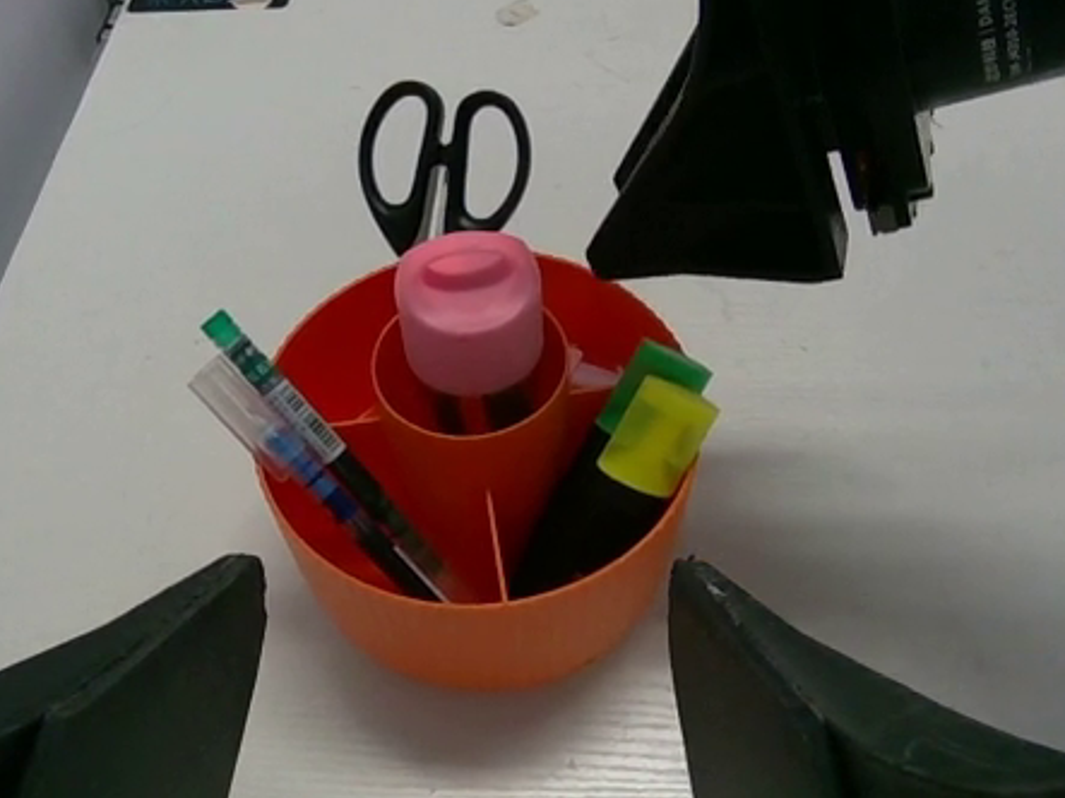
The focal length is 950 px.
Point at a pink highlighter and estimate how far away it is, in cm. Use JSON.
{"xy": [469, 287], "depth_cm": 26.3}
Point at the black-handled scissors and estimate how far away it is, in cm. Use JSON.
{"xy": [409, 219], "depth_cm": 34.6}
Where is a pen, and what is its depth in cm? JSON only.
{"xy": [217, 383], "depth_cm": 29.4}
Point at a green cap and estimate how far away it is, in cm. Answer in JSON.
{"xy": [655, 359], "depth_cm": 29.8}
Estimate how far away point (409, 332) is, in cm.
27.0
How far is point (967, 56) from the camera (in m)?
0.212
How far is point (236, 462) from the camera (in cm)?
42.2
